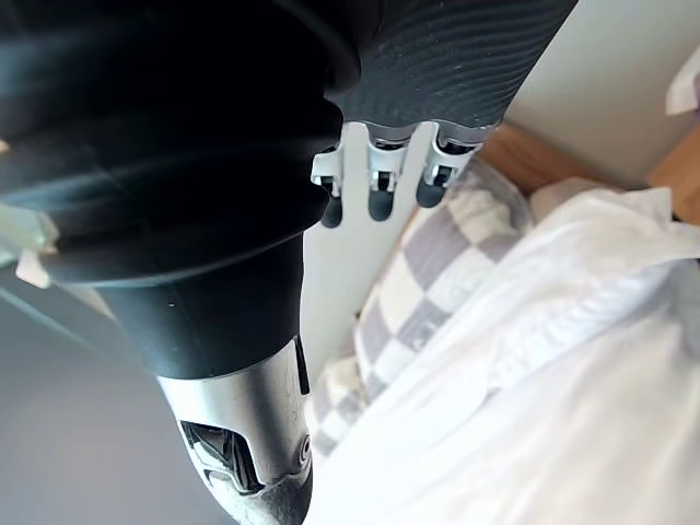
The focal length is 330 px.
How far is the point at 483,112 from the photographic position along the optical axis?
99 mm

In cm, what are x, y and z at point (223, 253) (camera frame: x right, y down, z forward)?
(-1.8, -0.3, 5.0)

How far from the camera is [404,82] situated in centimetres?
8.5

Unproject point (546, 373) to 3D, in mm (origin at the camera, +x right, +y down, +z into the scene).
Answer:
(195, 92, 312)

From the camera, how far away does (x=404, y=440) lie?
1.761 feet

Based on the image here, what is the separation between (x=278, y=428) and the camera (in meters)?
0.072

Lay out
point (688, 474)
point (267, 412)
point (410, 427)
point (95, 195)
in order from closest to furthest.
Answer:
point (95, 195) < point (267, 412) < point (688, 474) < point (410, 427)

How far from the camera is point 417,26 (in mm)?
67

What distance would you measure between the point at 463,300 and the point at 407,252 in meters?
0.168

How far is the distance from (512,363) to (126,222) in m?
0.386

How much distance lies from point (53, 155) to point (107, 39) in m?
0.016

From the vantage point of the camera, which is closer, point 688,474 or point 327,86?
point 327,86

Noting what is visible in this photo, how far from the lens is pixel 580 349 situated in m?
0.287

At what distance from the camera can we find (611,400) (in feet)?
0.751

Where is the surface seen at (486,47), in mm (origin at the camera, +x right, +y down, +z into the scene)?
(32, -51, 73)

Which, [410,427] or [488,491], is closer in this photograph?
[488,491]

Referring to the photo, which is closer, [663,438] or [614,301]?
[663,438]

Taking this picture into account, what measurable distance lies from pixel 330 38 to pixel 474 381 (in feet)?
1.349

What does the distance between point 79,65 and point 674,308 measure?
0.350m

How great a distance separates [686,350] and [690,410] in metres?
0.048

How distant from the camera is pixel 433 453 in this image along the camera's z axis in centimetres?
44.5

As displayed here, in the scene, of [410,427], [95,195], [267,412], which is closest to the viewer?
[95,195]

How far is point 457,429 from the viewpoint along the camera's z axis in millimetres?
415
